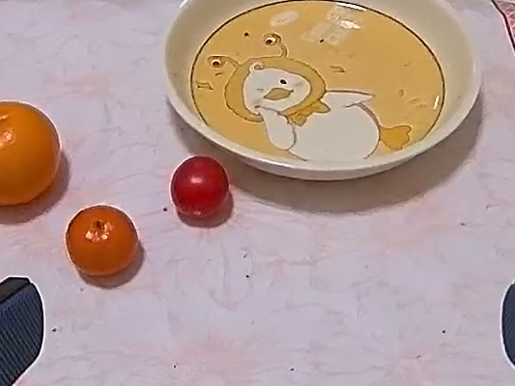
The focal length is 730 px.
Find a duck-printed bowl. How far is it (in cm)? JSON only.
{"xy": [460, 63], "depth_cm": 44.3}
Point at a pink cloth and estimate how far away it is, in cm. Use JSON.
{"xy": [354, 294], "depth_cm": 35.7}
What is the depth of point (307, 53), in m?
0.475
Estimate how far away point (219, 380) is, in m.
0.324
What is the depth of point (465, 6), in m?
0.524
